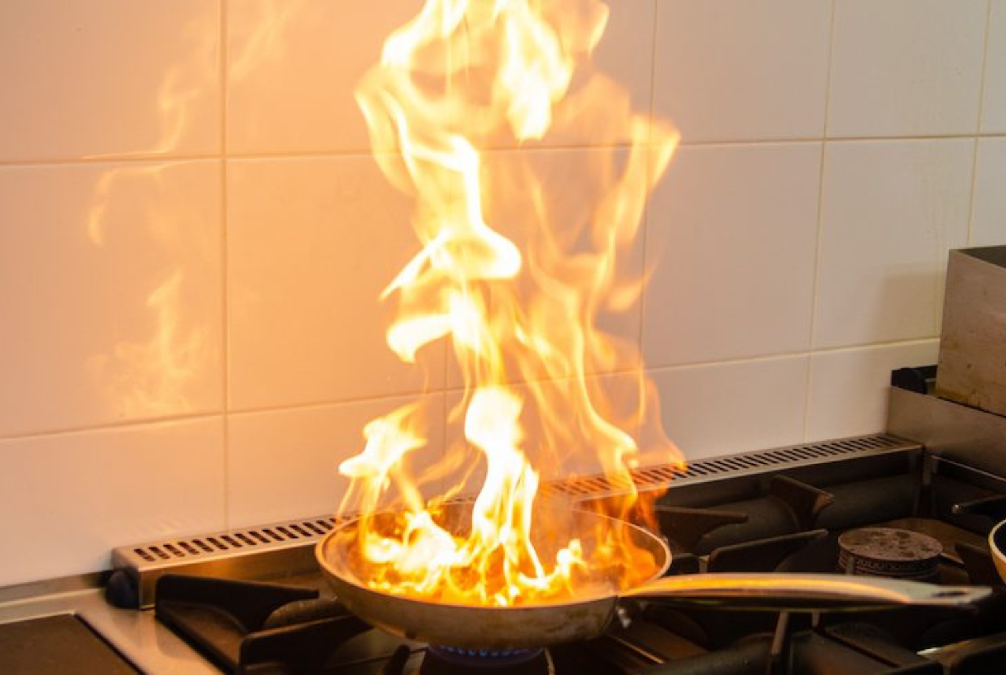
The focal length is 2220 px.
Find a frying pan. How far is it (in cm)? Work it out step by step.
Location: (606, 604)
Opposite edges: (340, 600), (989, 589)
Apparent size = √((989 - 340)² + (600 - 589)²) = 649 px
Real size ≈ 48.9 cm
Depth = focal length × real size / apparent size = 2220 × 48.9 / 649 = 167.3 cm
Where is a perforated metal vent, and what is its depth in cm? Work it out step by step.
Location: (305, 532)
Opposite edges: (118, 568), (908, 442)
Apparent size = √((908 - 118)² + (568 - 442)²) = 800 px
Real size ≈ 71.5 cm
Depth = focal length × real size / apparent size = 2220 × 71.5 / 800 = 198.4 cm
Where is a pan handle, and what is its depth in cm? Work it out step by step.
Location: (801, 591)
Opposite edges: (623, 591), (988, 591)
Apparent size = 988 - 623 = 365 px
Real size ≈ 26.4 cm
Depth = focal length × real size / apparent size = 2220 × 26.4 / 365 = 160.6 cm
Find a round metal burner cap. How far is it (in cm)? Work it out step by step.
Location: (888, 552)
Opposite edges: (839, 549), (939, 556)
Apparent size = √((939 - 839)² + (556 - 549)²) = 100 px
Real size ≈ 9.3 cm
Depth = focal length × real size / apparent size = 2220 × 9.3 / 100 = 206.5 cm
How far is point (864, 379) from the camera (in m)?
2.415
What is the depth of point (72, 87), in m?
1.858
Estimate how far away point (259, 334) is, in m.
1.991
